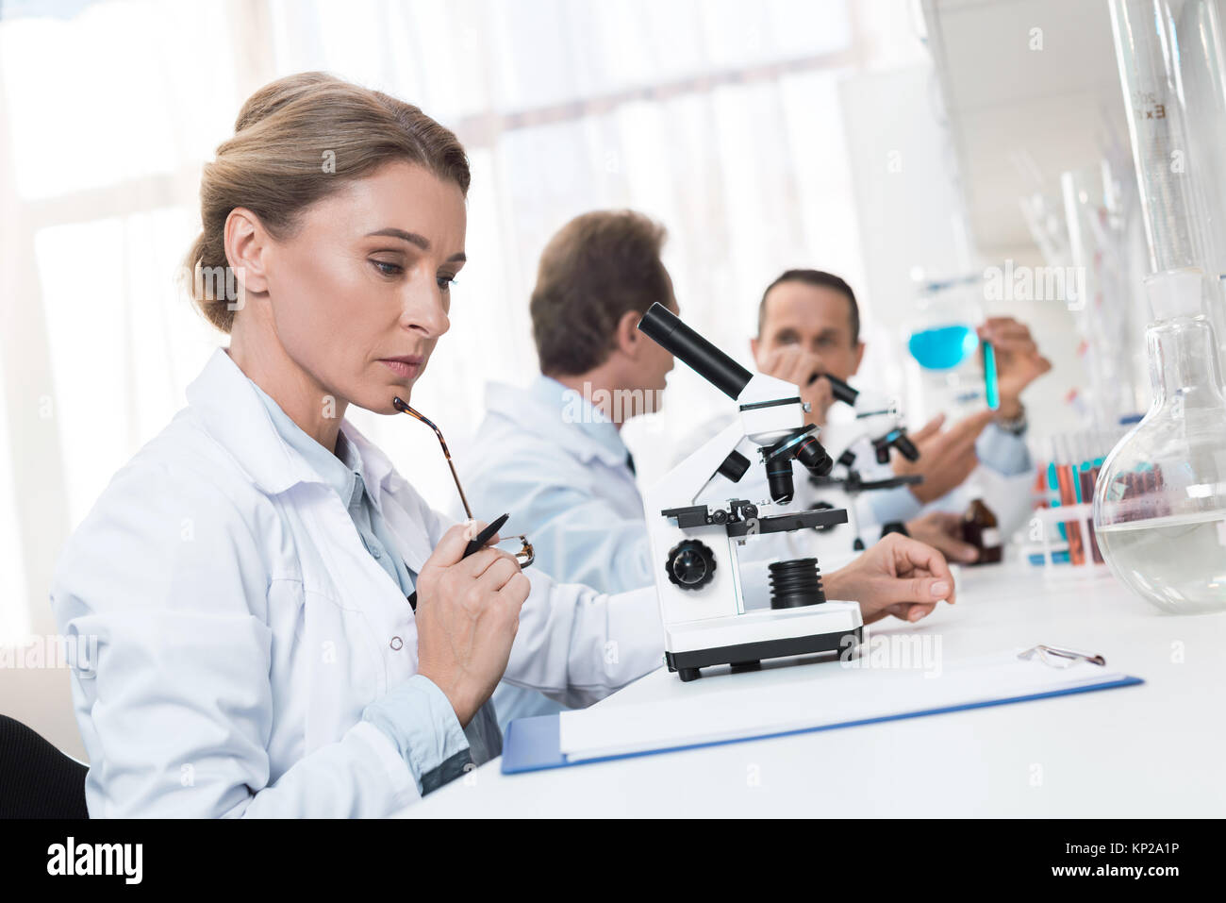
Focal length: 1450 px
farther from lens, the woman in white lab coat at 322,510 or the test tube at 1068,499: The test tube.
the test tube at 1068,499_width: 1.5 cm.
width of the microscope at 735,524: 13.7 cm.
